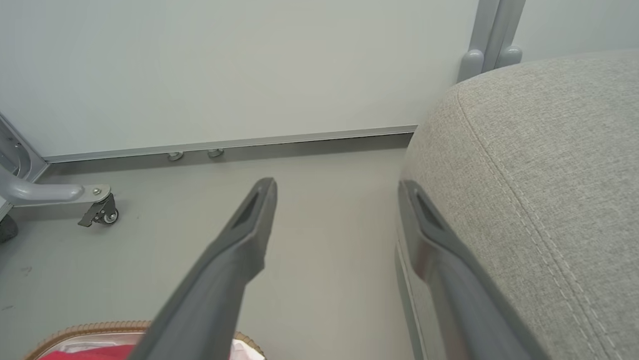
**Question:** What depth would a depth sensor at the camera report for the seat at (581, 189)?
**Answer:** 0.175 m

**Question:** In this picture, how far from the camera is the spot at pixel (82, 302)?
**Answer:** 0.528 m

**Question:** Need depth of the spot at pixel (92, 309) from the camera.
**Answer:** 0.519 m

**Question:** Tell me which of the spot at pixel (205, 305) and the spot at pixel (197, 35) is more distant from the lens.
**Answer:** The spot at pixel (197, 35)

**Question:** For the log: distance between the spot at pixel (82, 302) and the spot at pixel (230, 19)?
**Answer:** 0.539 m

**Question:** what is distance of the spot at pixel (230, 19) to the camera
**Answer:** 0.480 m

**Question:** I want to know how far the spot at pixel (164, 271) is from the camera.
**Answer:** 0.554 m

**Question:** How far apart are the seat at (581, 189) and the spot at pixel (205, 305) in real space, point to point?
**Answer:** 0.210 m

